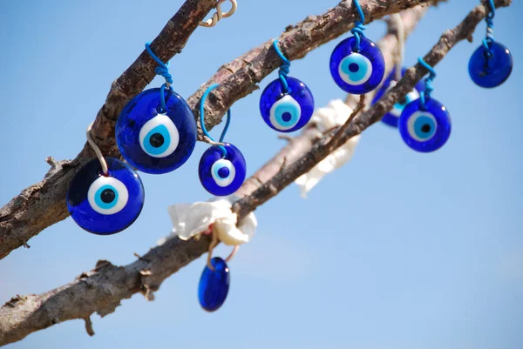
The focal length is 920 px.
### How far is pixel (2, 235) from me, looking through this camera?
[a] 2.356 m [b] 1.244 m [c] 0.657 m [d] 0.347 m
[c] 0.657 m

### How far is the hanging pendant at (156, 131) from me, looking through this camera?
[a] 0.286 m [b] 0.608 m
[b] 0.608 m

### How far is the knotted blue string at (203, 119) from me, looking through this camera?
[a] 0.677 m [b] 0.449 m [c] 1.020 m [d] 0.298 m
[a] 0.677 m

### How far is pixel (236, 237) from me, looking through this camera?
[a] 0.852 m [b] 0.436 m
[a] 0.852 m

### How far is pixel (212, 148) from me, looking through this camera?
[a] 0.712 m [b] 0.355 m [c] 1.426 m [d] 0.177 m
[a] 0.712 m

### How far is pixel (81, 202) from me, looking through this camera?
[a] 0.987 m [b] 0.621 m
[b] 0.621 m

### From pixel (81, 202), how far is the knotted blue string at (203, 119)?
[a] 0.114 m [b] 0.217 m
[a] 0.114 m

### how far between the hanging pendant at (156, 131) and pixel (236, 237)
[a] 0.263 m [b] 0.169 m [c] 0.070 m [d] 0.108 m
[a] 0.263 m

